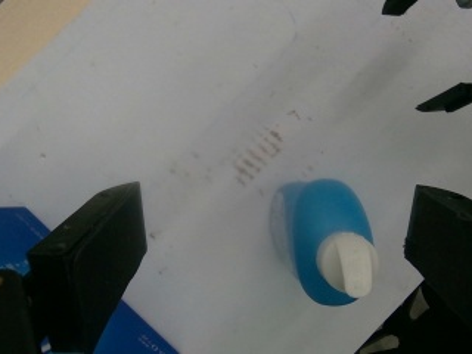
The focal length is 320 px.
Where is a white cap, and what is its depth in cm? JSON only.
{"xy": [347, 254], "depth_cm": 17.2}
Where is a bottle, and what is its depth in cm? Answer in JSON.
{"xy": [320, 232], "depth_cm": 19.4}
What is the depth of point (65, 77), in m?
0.37
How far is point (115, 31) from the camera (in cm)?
37.1
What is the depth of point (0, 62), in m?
0.38
